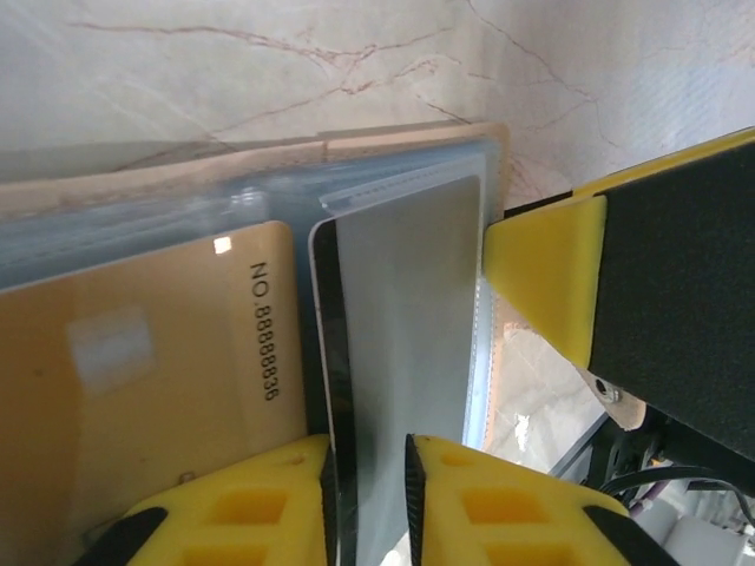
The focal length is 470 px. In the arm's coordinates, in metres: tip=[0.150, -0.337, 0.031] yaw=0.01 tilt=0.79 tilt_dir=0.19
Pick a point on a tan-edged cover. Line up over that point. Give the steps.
Tan-edged cover: pixel (177, 176)
Where the gripper would land: (367, 454)
Offset right in the picture ≈ -0.025 m
Offset up in the picture ≈ 0.056 m
Picture right, in the arm's axes = (cos(yaw), sin(yaw)) = (cos(0.01), sin(0.01)) = (1.000, 0.010)
Picture up, in the arm's axes = (-sin(yaw), cos(yaw)) = (-0.010, 1.000)
Move = offset right · picture right + offset up · picture up = -0.025 · (1.000, 0.010) + 0.056 · (-0.010, 1.000) = (-0.026, 0.056) m
Goal = tip + move = (0.150, -0.337) + (-0.026, 0.056) = (0.124, -0.281) m
Length of the move = √((-0.026)² + 0.056²) = 0.062 m
Lined up before the move (within 0.02 m)? 0.062 ≥ 0.02, so no
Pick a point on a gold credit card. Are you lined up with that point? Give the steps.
Gold credit card: pixel (153, 353)
Where the gripper would land: (367, 454)
Offset right in the picture ≈ -0.036 m
Offset up in the picture ≈ 0.034 m
Picture right, in the arm's axes = (cos(yaw), sin(yaw)) = (cos(0.01), sin(0.01)) = (1.000, 0.010)
Picture up, in the arm's axes = (-sin(yaw), cos(yaw)) = (-0.010, 1.000)
Move = offset right · picture right + offset up · picture up = -0.036 · (1.000, 0.010) + 0.034 · (-0.010, 1.000) = (-0.036, 0.034) m
Goal = tip + move = (0.150, -0.337) + (-0.036, 0.034) = (0.114, -0.303) m
Length of the move = √((-0.036)² + 0.034²) = 0.050 m
Lined up (within 0.02 m)? 0.050 ≥ 0.02, so no
